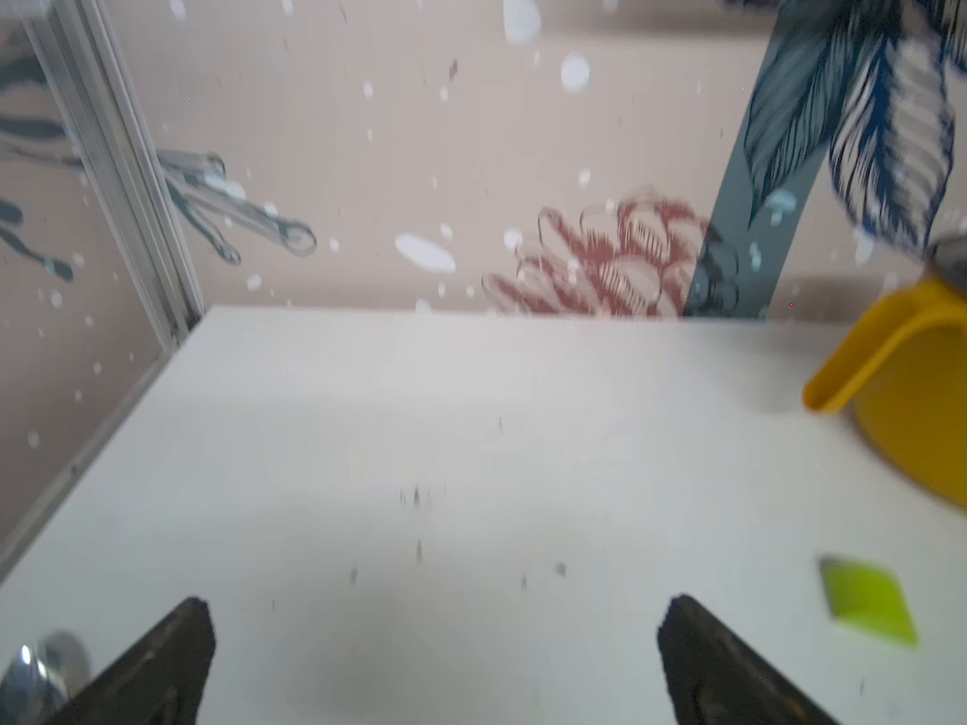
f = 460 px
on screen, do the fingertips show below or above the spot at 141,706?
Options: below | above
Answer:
above
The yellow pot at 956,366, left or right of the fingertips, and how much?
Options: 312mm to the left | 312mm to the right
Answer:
312mm to the right
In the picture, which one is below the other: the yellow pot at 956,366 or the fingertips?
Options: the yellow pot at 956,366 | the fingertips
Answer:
the fingertips
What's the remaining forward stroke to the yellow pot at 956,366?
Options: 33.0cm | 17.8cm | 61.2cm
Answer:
17.8cm
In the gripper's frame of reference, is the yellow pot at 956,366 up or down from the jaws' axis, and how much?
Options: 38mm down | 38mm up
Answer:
38mm down
